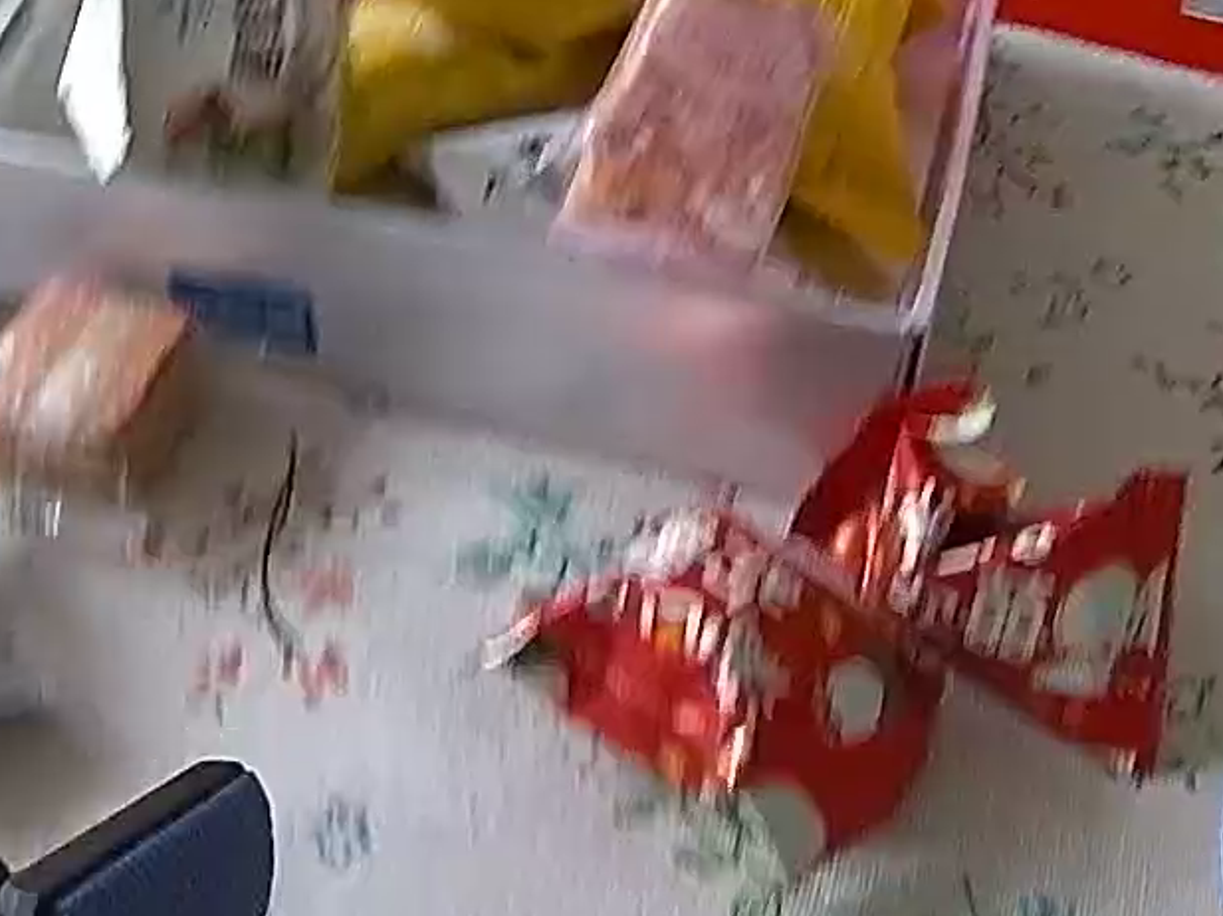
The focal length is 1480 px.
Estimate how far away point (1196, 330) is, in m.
0.33
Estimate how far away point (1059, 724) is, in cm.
23.5
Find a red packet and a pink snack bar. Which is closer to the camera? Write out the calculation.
Red packet: pixel (720, 659), depth: about 20.6 cm
Pink snack bar: pixel (686, 157), depth: about 24.5 cm
Comparison: 20.6 < 24.5
Answer: red packet
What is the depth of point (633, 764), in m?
0.23
